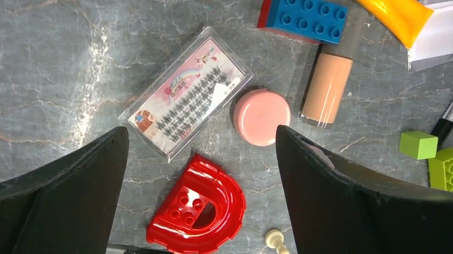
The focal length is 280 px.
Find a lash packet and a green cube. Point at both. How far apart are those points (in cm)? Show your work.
Lash packet: at (208, 74), depth ≈ 26.7 cm
Green cube: at (419, 143), depth ≈ 30.9 cm
Difference in the image plane ≈ 24.4 cm
Depth difference = 30.9 - 26.7 = 4.2 cm
Distance = √(difference in the image plane² + depth difference²) = √(24.4² + 4.2²) = 24.8 cm
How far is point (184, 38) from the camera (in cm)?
25.8
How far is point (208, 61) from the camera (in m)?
0.27
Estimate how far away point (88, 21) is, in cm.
23.9
